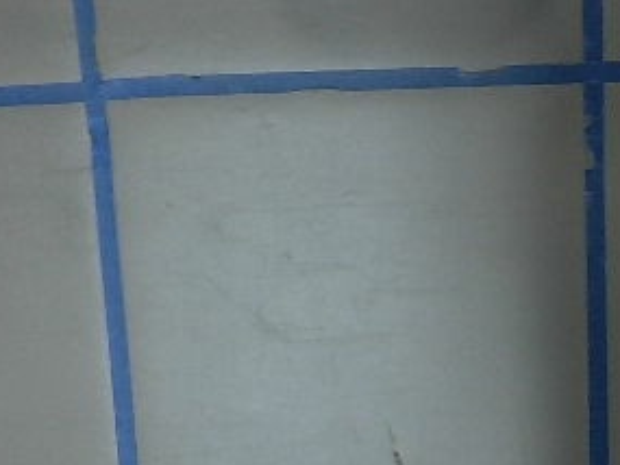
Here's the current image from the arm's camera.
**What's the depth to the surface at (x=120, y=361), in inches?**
21in

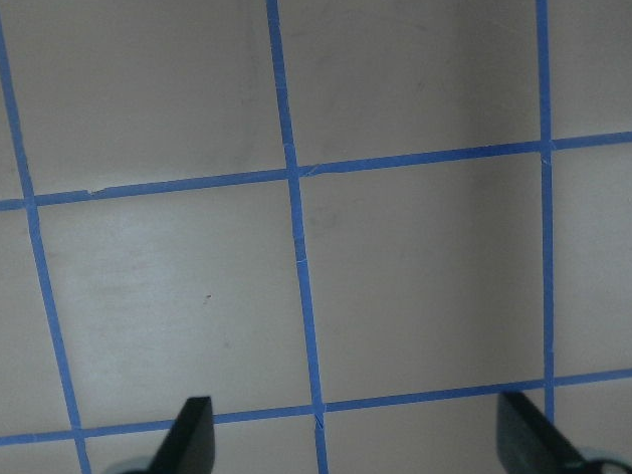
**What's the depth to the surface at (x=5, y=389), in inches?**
18in

